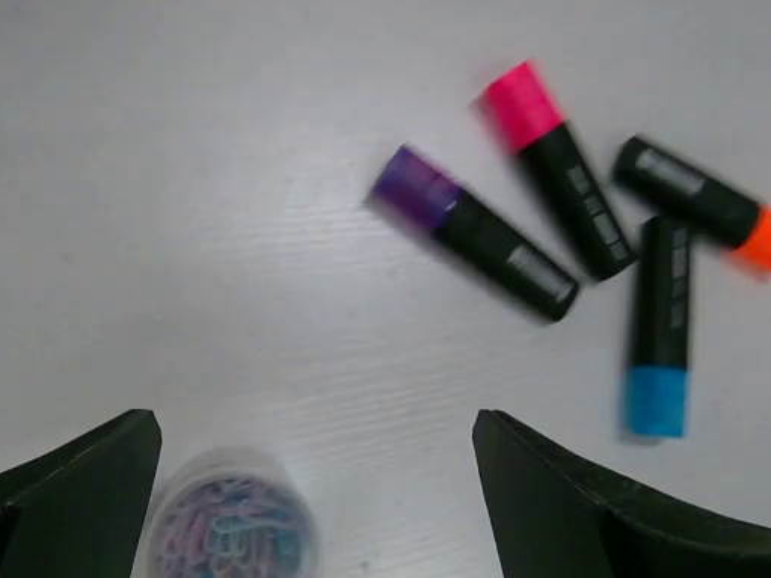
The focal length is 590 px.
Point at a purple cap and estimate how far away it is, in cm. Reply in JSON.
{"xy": [421, 193], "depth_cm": 25.1}
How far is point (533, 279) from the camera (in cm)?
26.2
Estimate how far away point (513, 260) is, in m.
0.26
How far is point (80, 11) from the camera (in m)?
0.24
